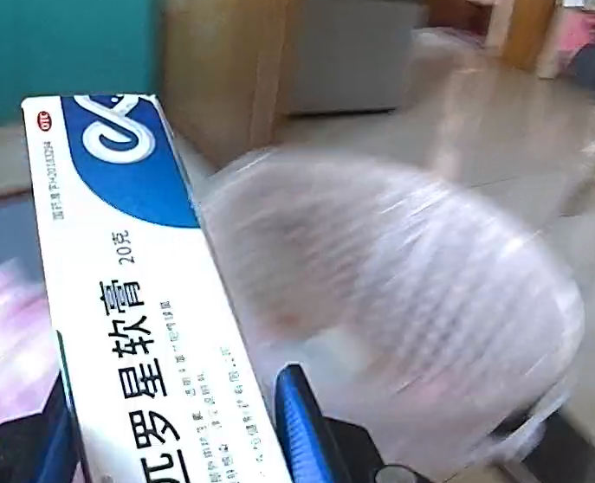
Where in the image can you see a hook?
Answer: There isn't a hook in this view.
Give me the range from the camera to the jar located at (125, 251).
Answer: I can't answer that: there isn't a jar in the photo.
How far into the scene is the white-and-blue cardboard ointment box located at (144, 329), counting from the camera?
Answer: about 108mm
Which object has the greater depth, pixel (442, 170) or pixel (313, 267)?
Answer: pixel (442, 170)
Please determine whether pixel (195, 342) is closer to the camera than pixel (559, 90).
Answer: yes
